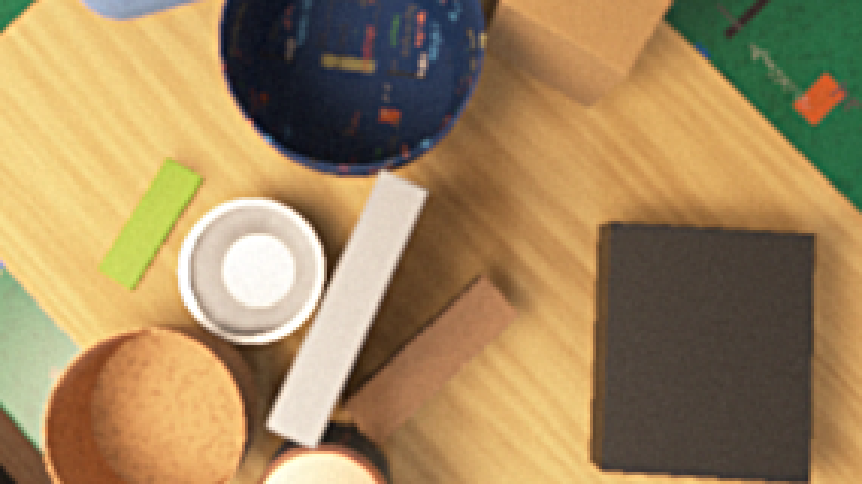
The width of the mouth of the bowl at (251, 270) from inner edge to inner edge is 3.0 inches.
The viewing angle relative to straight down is 3°.
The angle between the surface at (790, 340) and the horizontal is 0°.
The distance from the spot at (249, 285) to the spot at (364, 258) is 7.3 inches.
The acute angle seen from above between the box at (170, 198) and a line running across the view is 59°.
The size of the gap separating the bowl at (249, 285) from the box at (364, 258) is 0.3 inches.
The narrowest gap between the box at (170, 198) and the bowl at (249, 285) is 0.9 inches.
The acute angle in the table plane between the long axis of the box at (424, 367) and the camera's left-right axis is 42°.
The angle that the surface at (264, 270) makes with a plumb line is 90°.
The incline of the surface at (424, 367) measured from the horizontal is 0°.
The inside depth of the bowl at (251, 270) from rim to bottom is 1.6 inches.
